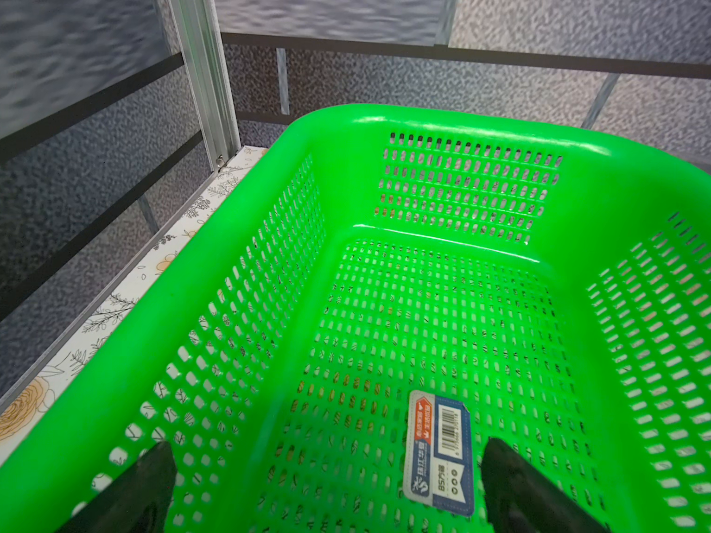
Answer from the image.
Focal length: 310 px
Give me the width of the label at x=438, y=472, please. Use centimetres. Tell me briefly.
Maybe 3.4 centimetres.

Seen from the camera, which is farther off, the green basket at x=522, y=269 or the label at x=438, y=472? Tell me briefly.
It's the green basket.

